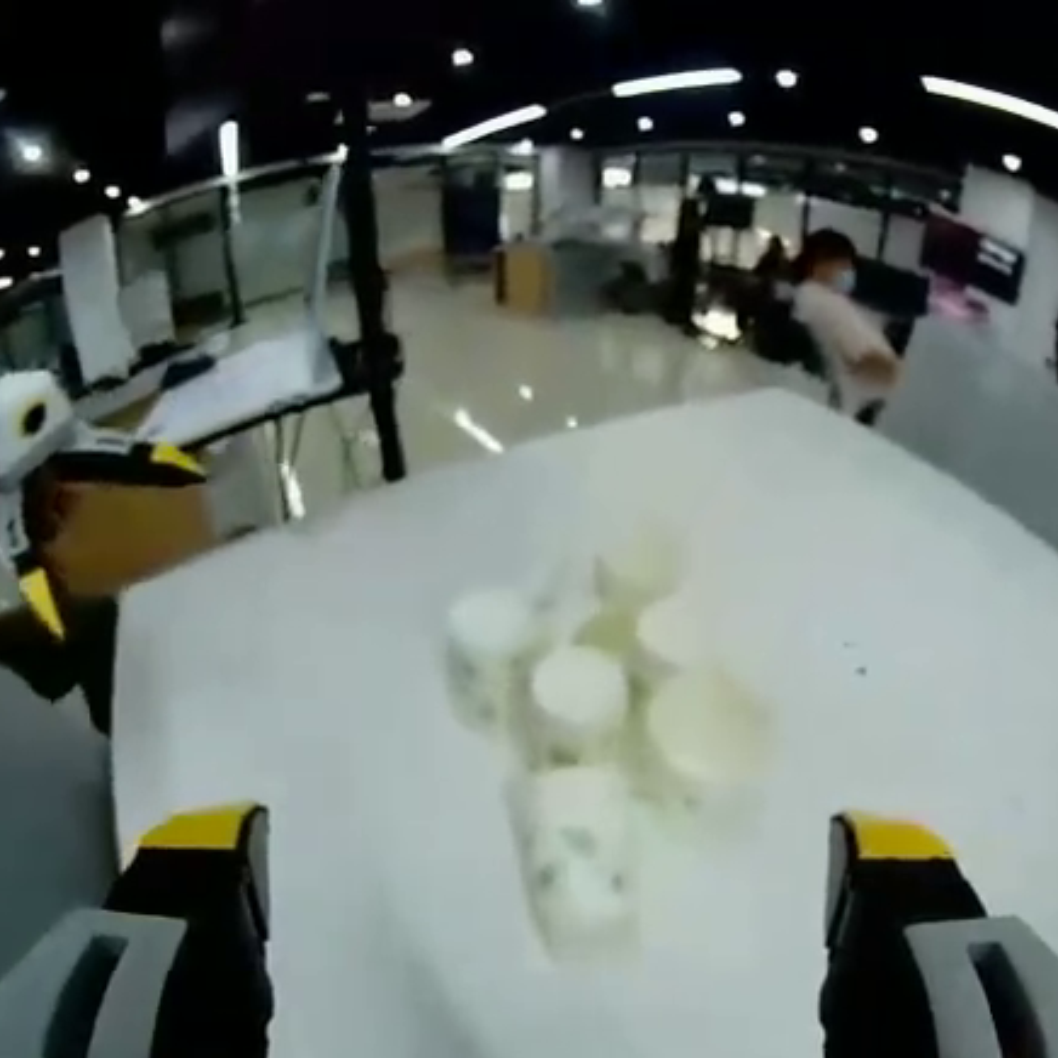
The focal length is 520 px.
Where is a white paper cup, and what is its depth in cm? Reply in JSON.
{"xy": [493, 629], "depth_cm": 30.8}
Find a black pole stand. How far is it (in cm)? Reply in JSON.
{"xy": [374, 362], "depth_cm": 61.5}
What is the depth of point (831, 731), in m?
0.337
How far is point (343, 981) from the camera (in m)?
0.209
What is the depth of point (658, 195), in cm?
399.4
